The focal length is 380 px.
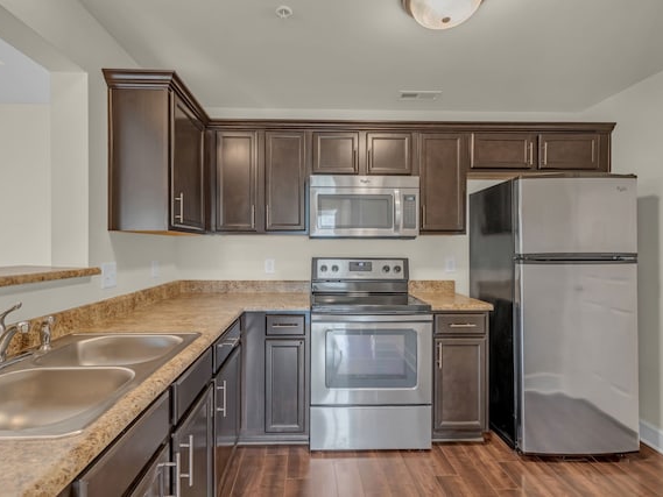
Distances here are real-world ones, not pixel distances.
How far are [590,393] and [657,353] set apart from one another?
624 millimetres

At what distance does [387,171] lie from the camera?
2897mm

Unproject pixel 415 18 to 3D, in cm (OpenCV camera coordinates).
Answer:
(38, -105, 174)

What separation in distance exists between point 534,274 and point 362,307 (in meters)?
1.07

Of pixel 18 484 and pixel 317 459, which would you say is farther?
pixel 317 459

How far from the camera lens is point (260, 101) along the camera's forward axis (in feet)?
9.66

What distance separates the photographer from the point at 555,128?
9.56ft

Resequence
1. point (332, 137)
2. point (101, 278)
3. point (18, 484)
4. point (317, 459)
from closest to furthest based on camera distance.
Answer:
point (18, 484) < point (101, 278) < point (317, 459) < point (332, 137)

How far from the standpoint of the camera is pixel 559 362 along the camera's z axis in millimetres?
2374

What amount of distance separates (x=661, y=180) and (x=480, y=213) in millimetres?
1098

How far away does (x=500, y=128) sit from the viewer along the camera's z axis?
291 centimetres

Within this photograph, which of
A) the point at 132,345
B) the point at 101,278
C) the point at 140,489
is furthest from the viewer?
the point at 101,278

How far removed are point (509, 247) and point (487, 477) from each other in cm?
138

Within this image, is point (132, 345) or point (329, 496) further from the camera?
point (329, 496)

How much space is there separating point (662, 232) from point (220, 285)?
10.3 feet

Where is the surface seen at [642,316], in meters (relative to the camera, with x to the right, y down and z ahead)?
(2.13, 0.46, 2.67)

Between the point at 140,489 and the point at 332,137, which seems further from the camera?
the point at 332,137

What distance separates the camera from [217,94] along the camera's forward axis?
2818 mm

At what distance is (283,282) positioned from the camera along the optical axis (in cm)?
313

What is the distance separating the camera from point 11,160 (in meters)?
2.62

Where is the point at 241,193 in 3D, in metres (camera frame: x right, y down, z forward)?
(-0.68, -0.41, 2.85)

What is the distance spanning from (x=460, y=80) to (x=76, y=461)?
278 cm

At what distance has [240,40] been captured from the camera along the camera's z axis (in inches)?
81.6
